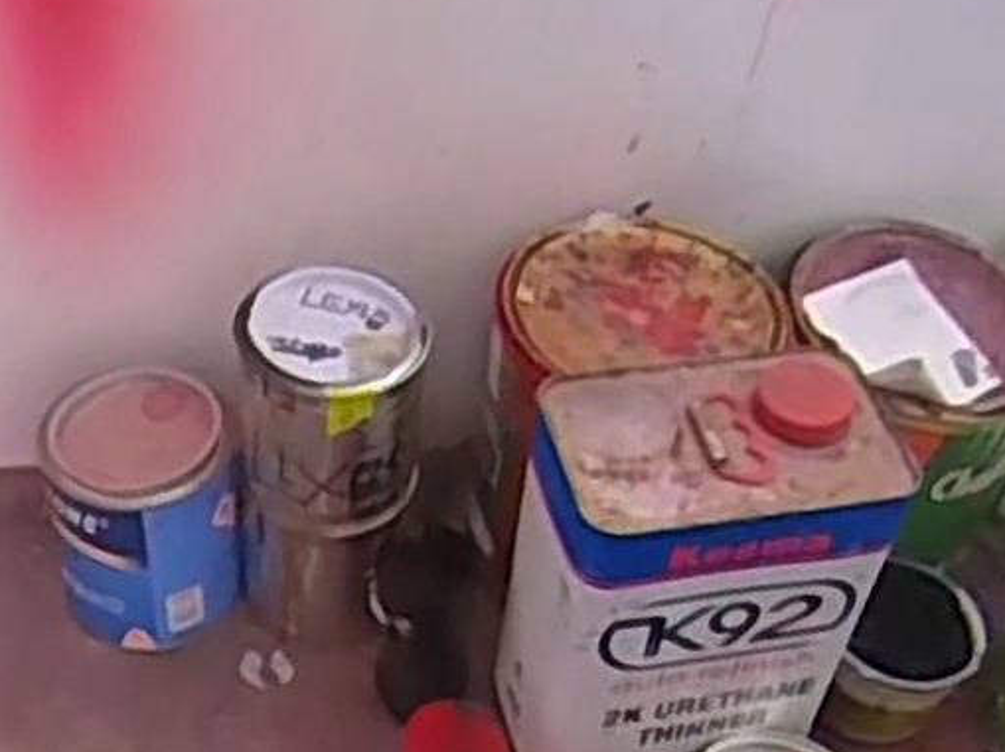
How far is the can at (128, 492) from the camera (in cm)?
90.9
